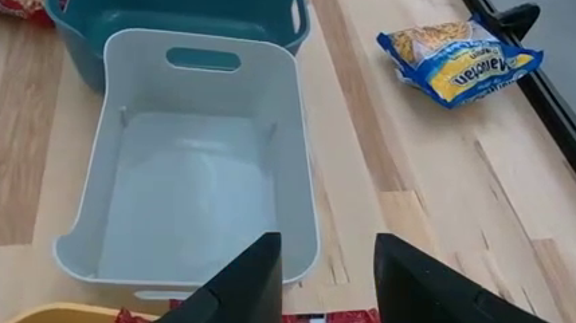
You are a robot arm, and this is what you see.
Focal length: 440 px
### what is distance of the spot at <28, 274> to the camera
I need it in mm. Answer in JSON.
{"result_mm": 277}

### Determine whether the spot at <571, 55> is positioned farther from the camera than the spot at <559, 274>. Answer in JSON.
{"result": true}

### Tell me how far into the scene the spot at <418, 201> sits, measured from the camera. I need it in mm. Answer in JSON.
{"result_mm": 378}

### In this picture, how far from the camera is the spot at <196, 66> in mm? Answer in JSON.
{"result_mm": 361}

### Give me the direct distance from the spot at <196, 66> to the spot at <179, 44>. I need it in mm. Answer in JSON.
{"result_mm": 32}

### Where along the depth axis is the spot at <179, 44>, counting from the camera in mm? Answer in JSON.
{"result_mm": 331}

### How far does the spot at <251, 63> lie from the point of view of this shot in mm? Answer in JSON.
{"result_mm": 346}

